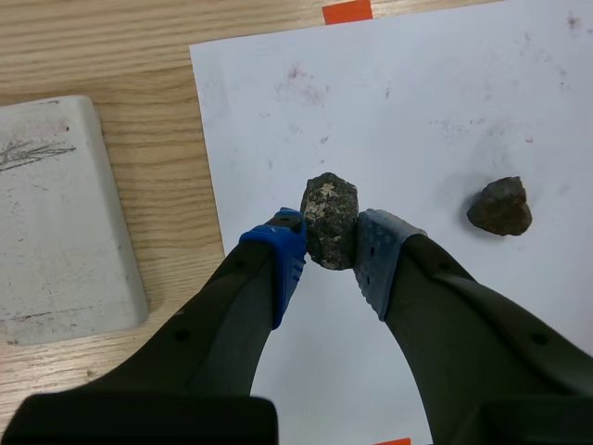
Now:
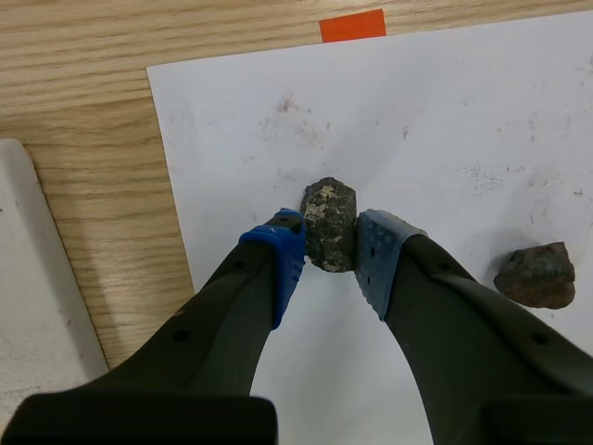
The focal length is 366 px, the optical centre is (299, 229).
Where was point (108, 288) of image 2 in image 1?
[150, 225]
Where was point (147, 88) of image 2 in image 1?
[190, 59]
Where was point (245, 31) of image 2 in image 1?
[266, 16]
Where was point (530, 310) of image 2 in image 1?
[499, 241]
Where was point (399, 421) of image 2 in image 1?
[395, 346]
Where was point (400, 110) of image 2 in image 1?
[385, 75]
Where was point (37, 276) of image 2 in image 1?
[98, 205]
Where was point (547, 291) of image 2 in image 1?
[507, 214]
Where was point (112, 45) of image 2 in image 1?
[165, 26]
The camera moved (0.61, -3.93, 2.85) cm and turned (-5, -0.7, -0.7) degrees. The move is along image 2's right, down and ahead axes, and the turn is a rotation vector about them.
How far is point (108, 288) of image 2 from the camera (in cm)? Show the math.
Match in image 1: (150, 225)
Lens distortion: small
With the camera's turn undone = (150, 225) rotated by (5, 0.7, 0.7) degrees = (155, 191)
Shift in y = 191 - 288 = -97 px
Pixels from centre = 191 - 229 = -38 px
Depth = (focal length * move down - pixels from centre * move ahead) / shift = (366 * (-3.93) - (-38) * 2.85) / (-97) = (-1438.38 - (-108.3)) / (-97) = -1330.08 / (-97) = 13.7 cm
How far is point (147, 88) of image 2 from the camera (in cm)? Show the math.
Match in image 1: (190, 59)
Lens distortion: small
With the camera's turn undone = (190, 59) rotated by (5, 0.7, 0.7) degrees = (192, 18)
Shift in y = 18 - 88 = -70 px
Pixels from centre = 18 - 229 = -211 px
Depth = (focal length * move down - pixels from centre * move ahead) / shift = (366 * (-3.93) - (-211) * 2.85) / (-70) = (-1438.38 - (-601.35)) / (-70) = -837.03 / (-70) = 12.0 cm
